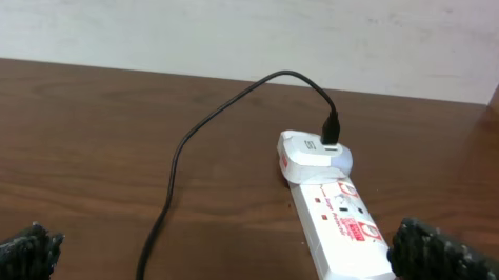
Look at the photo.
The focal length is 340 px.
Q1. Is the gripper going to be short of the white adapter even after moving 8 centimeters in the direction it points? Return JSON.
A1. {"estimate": true}

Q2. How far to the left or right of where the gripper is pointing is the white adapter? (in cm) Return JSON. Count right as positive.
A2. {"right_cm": 11.1}

